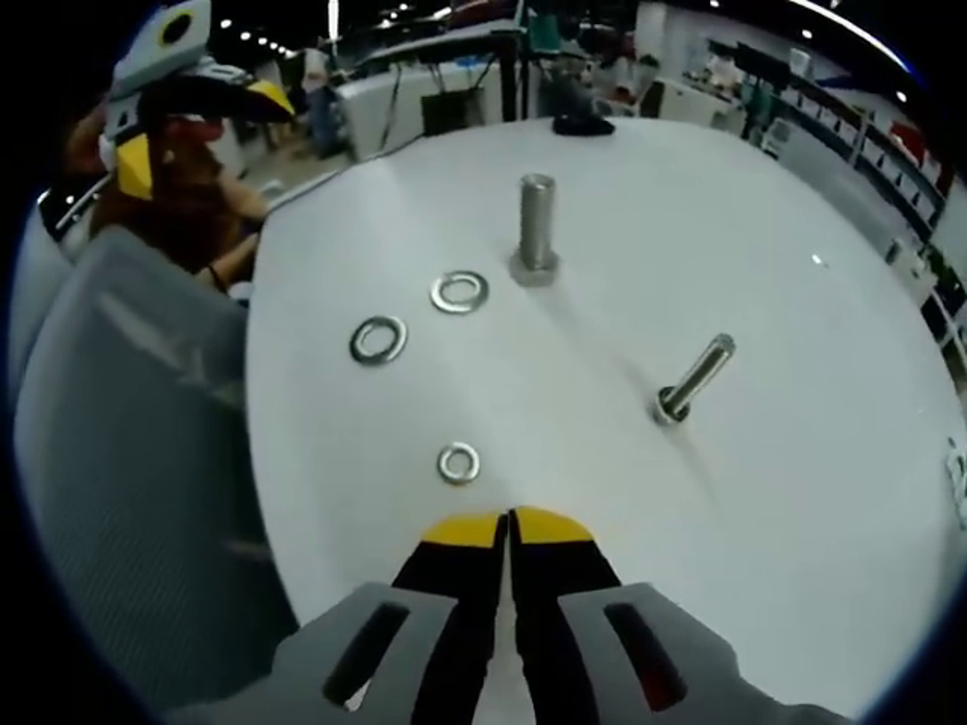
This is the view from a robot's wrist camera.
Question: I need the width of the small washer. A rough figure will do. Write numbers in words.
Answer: Two centimetres

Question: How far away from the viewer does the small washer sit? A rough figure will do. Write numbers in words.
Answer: Fourteen centimetres

